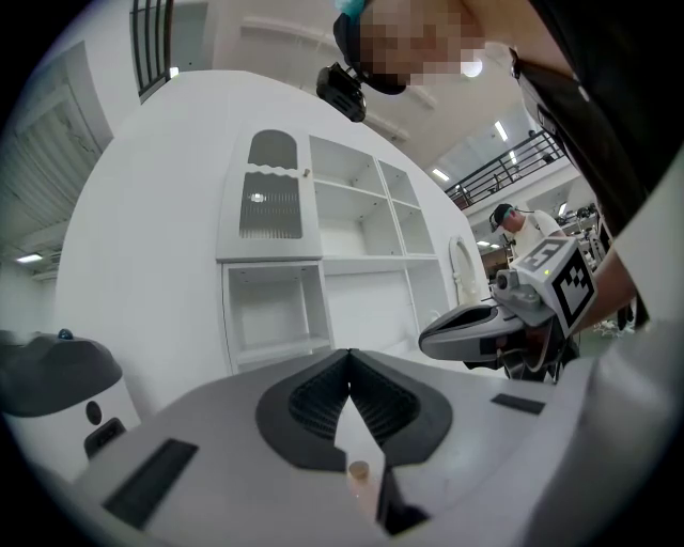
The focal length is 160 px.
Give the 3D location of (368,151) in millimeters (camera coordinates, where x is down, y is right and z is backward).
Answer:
(-1147, 235, -1316)

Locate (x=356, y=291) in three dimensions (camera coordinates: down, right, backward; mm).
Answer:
(100, 70, -849)

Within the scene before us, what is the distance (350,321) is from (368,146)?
1583 millimetres

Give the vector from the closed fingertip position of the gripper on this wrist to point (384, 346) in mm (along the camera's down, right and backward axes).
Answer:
(365, 221, -738)

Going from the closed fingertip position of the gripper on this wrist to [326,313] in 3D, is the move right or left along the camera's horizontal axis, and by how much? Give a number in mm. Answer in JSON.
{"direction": "left", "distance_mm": 58}

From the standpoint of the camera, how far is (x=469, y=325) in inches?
5.29

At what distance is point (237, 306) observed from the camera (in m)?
0.481

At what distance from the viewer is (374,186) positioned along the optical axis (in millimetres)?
828

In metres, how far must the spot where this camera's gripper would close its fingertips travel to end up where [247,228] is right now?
0.445

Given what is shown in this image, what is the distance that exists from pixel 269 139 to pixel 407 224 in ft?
2.916

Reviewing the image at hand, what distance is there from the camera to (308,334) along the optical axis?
61.7 centimetres

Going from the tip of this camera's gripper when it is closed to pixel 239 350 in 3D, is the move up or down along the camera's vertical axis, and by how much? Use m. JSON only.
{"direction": "down", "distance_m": 0.173}

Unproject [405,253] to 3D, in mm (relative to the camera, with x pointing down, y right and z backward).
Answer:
(-86, 288, -720)

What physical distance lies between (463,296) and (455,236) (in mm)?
698

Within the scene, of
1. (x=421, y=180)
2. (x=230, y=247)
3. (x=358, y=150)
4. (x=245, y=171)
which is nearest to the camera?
(x=230, y=247)

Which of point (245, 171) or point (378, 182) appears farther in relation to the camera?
point (378, 182)

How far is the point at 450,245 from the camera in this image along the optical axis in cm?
156.5

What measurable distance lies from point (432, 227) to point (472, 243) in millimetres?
1291

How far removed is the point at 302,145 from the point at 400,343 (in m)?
1.124

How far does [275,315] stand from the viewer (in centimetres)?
62.7

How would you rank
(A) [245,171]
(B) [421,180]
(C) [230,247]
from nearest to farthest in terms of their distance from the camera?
(C) [230,247] < (A) [245,171] < (B) [421,180]

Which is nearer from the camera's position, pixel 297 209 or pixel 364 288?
pixel 297 209

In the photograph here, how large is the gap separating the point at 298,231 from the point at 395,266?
57.8 cm

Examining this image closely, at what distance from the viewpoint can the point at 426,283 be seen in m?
0.940

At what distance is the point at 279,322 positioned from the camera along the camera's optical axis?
0.628 metres

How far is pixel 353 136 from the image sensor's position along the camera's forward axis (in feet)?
4.205

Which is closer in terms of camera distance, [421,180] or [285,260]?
[285,260]
